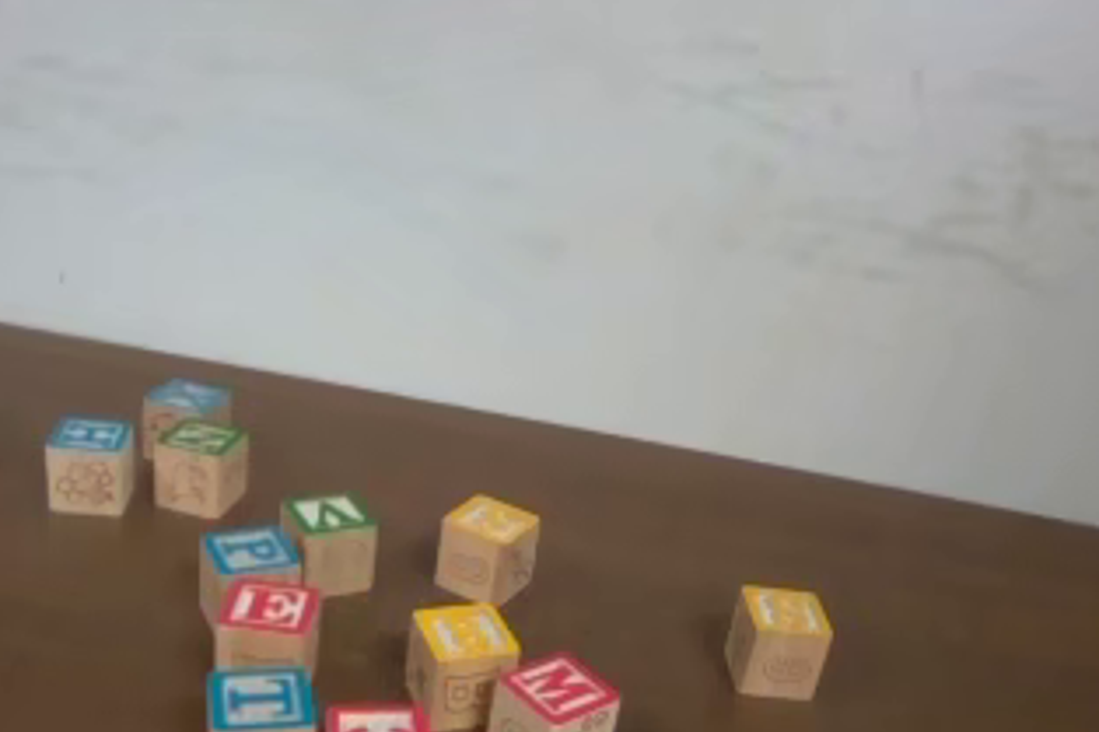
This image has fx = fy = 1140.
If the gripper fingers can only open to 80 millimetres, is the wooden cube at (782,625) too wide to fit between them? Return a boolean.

False

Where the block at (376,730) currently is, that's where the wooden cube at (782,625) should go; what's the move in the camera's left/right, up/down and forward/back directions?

Left by 140 millimetres, then down by 24 millimetres, then back by 86 millimetres.

